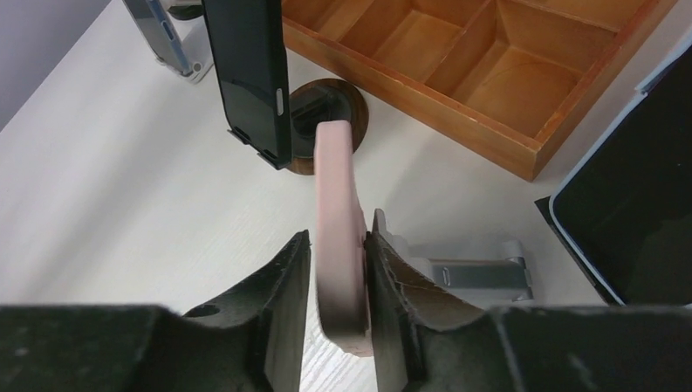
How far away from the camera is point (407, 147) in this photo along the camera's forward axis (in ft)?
0.974

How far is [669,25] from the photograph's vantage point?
255mm

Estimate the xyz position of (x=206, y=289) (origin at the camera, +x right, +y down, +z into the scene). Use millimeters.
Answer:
(-119, 80, 320)

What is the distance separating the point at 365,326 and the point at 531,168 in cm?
17.3

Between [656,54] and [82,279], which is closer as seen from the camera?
[656,54]

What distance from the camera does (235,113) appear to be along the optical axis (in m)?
0.291

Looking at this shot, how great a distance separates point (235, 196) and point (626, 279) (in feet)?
0.949

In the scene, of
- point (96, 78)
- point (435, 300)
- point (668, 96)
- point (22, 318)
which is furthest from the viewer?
point (96, 78)

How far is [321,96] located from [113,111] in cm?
30.7

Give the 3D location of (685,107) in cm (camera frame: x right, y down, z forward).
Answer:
(11.8, -3.1, 13.2)

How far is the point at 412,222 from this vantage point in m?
0.274

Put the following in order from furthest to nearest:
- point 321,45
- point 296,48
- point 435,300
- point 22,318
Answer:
point 296,48, point 321,45, point 435,300, point 22,318

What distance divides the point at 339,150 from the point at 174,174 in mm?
309

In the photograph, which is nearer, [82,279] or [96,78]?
[82,279]

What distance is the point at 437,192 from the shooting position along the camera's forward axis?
0.275 meters

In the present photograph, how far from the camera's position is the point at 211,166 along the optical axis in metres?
0.366

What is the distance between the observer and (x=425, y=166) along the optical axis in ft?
0.936

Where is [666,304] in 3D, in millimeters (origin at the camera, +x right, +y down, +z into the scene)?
(141, 47, 166)

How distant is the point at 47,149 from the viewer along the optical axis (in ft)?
1.597

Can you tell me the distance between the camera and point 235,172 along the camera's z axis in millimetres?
353

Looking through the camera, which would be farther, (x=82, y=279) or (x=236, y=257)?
(x=82, y=279)

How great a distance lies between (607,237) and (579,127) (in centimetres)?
10.1

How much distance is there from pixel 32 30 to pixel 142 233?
438 mm
